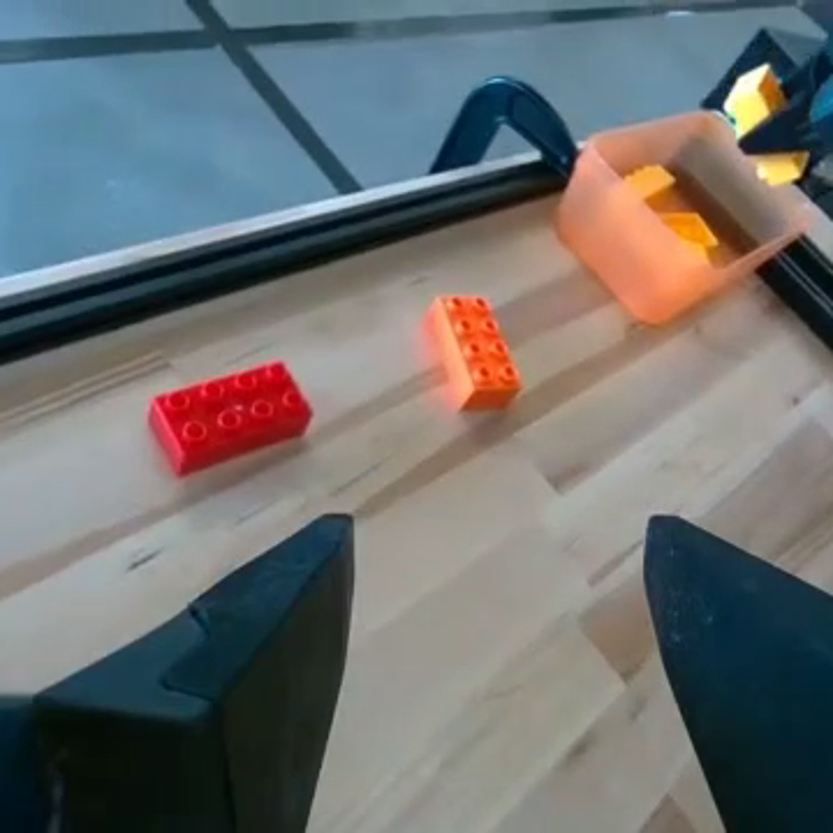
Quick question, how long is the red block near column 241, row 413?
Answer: 6.3 centimeters
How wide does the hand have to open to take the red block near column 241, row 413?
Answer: 3.5 centimeters
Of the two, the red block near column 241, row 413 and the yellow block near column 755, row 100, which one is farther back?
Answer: the yellow block
